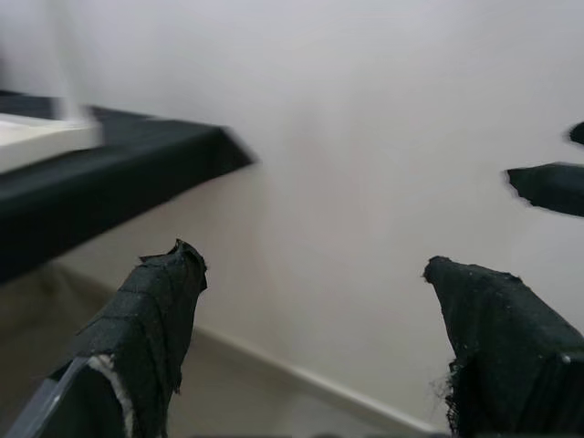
- estimated depth of the spot at (x=512, y=279): 3.1 inches
- distance from camera to the spot at (x=544, y=338): 2.5 inches
- depth at the spot at (x=50, y=194): 17.5 inches
- Euclidean the spot at (x=557, y=316)–the spot at (x=374, y=407): 37.4 inches
